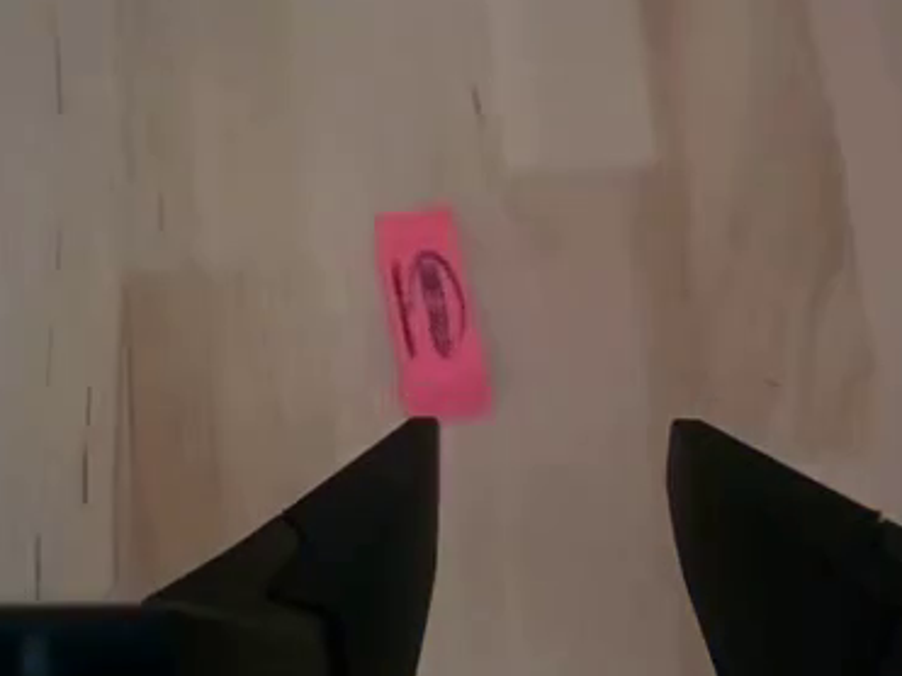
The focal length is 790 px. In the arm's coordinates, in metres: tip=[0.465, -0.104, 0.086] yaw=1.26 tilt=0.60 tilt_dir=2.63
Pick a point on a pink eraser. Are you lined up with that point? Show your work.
Pink eraser: pixel (446, 382)
Where the gripper would land if lowered vertically: (492, 485)
Offset right in the picture ≈ -0.012 m
Offset up in the picture ≈ 0.024 m
Picture right, in the arm's axes = (cos(yaw), sin(yaw)) = (cos(1.26), sin(1.26)) = (0.306, 0.952)
Picture up, in the arm's axes = (-sin(yaw), cos(yaw)) = (-0.952, 0.306)
Move = offset right × picture right + offset up × picture up = -0.012 × (0.306, 0.952) + 0.024 × (-0.952, 0.306) = (-0.027, -0.004) m
Target = tip + move = (0.465, -0.104) + (-0.027, -0.004) = (0.438, -0.108) m
Distance to move = √((-0.027)² + (-0.004)²) = 0.027 m
Lined up (within 0.02 m)? 0.027 ≥ 0.02, so no
